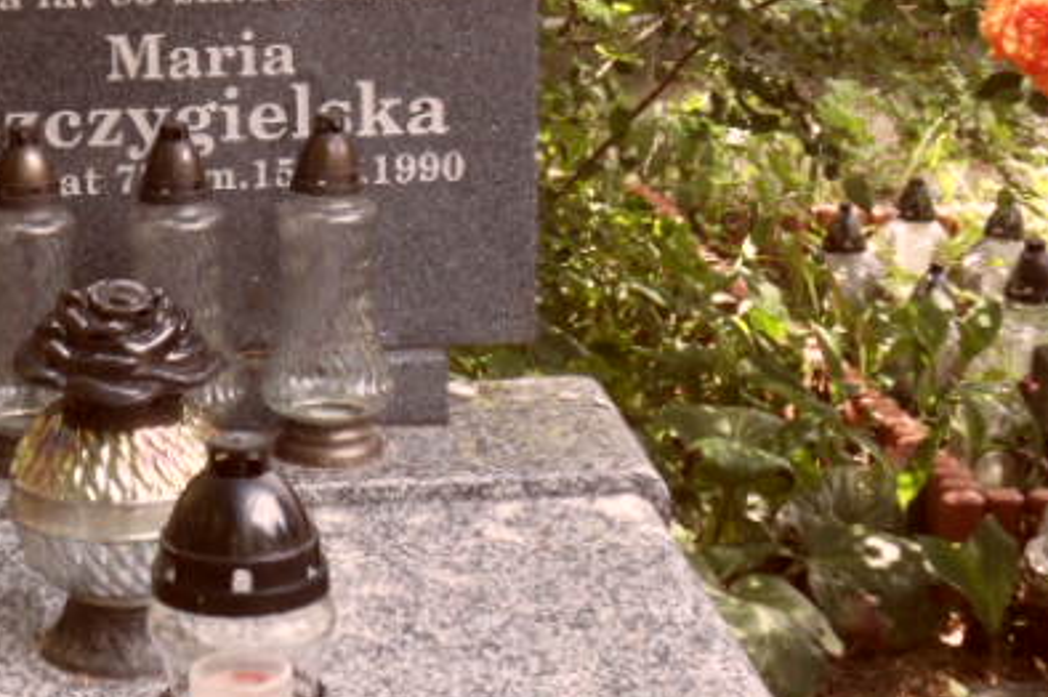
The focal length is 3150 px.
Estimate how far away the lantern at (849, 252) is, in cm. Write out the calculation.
Endpoints: (835, 205), (864, 301)
True size ≈ 16.9 cm
Size in the image = √((864 − 835)² + (301 − 205)²) = 100 px
Distance from the camera = focal length × true size ÷ size in the image = 3150 × 16.9 ÷ 100 = 532.3 cm
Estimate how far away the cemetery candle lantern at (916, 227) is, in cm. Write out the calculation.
Endpoints: (928, 183), (893, 273)
True size ≈ 16.8 cm
Size in the image = √((928 − 893)² + (273 − 183)²) = 97 px
Distance from the camera = focal length × true size ÷ size in the image = 3150 × 16.8 ÷ 97 = 545.6 cm
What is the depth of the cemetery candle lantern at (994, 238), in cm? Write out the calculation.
Endpoints: (1017, 198), (969, 287)
True size ≈ 17.2 cm
Size in the image = √((1017 − 969)² + (287 − 198)²) = 101 px
Distance from the camera = focal length × true size ÷ size in the image = 3150 × 17.2 ÷ 101 = 536.4 cm
